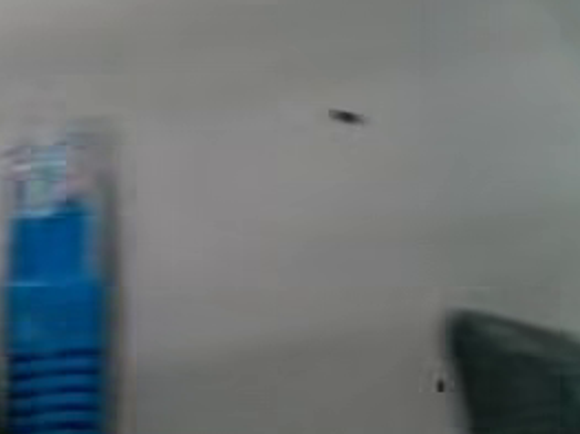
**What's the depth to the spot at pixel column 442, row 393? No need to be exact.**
11 cm

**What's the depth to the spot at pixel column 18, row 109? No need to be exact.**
12 cm

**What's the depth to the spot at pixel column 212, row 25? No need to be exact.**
13 cm

